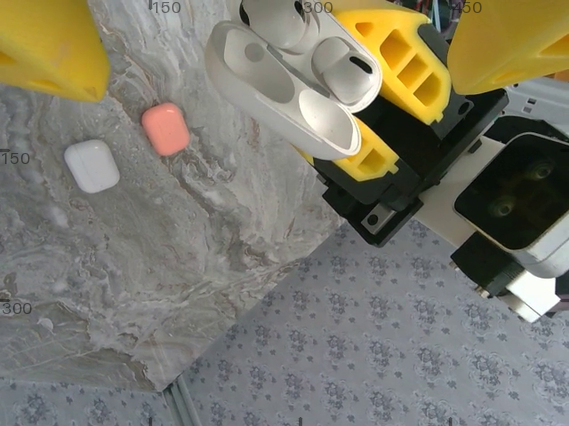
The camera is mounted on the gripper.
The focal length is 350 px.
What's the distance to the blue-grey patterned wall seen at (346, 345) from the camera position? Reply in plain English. Approximately 686 mm.
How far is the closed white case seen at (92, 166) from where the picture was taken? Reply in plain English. Maybe 370 mm.
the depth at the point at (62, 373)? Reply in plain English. Looks like 551 mm.
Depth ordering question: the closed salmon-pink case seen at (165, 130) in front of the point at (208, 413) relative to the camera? Yes.
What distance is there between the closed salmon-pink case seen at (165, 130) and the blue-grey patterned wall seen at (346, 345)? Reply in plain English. It comes to 530 mm.
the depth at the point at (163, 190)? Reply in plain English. 459 mm.
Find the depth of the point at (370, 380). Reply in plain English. Maybe 637 mm.
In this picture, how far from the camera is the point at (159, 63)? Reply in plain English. It's about 367 mm away.
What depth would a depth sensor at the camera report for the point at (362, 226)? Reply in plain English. The point at (362, 226) sits about 188 mm away.
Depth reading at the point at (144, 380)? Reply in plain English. It's roughly 683 mm from the lens.
